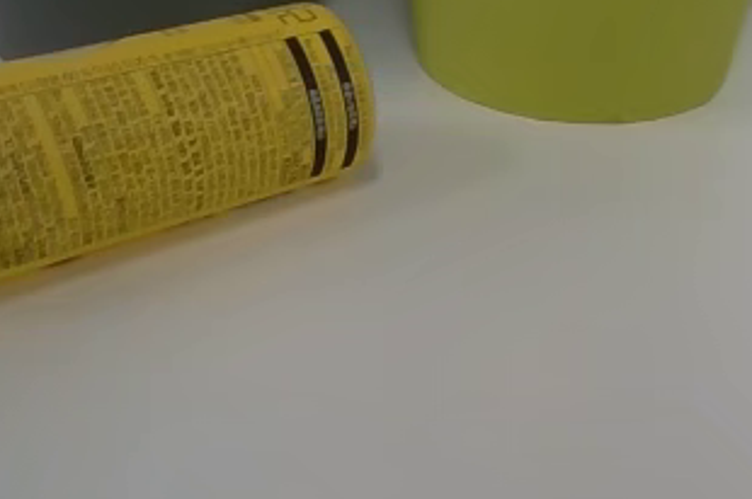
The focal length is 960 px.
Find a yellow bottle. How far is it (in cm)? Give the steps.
Pixel: (139, 151)
Opposite edges: (114, 43), (153, 237)
Size in the image = √((153 - 114)² + (237 - 43)²) = 198 px
Actual size ≈ 6.4 cm
Distance from the camera = focal length × actual size / size in the image = 960 × 6.4 / 198 = 31.0 cm
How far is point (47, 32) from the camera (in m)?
0.421
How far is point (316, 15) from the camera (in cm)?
33.8
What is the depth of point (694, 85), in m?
0.434
